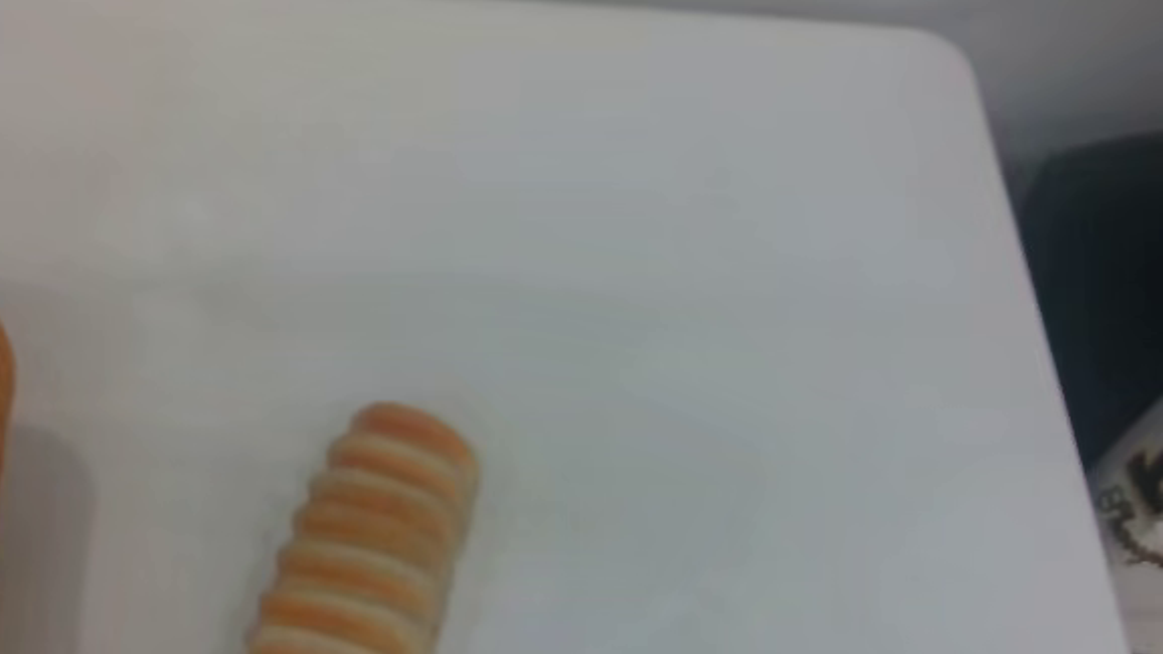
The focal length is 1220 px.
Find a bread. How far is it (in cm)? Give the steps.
Position in the image: (351, 610)
Opposite edges: (279, 567), (439, 620)
Apparent span = sqrt((439 - 279)^2 + (620 - 567)^2) = 169 px
Actual span ≈ 6.1 cm
Distance from the camera = focal length * actual span / apparent span = 1220 * 6.1 / 169 = 44.0 cm
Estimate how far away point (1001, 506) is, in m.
0.52
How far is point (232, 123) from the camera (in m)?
0.58
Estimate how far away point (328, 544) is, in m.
0.44
